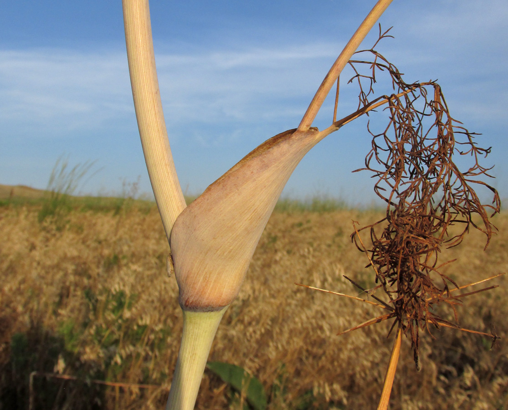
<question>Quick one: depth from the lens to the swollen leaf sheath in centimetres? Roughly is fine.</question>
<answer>I'd say 14 centimeters.</answer>
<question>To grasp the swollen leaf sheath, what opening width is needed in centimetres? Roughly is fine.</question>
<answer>2 centimeters</answer>
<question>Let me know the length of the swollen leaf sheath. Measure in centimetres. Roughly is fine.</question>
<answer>Probably 6 centimeters.</answer>
